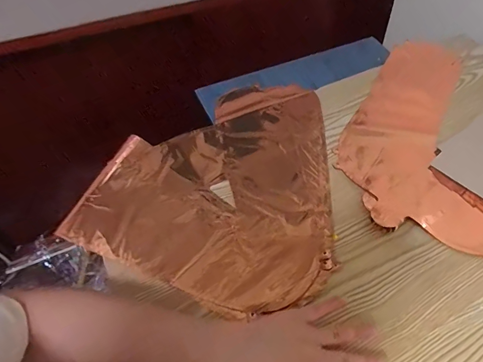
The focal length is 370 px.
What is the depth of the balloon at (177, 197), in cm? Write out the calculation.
Edge pixels: (56, 229), (333, 229)
True size ≈ 40.0 cm
Size in the image = 333 − 56 = 277 px
Distance = focal length × true size ÷ size in the image = 370 × 40.0 ÷ 277 = 53.4 cm
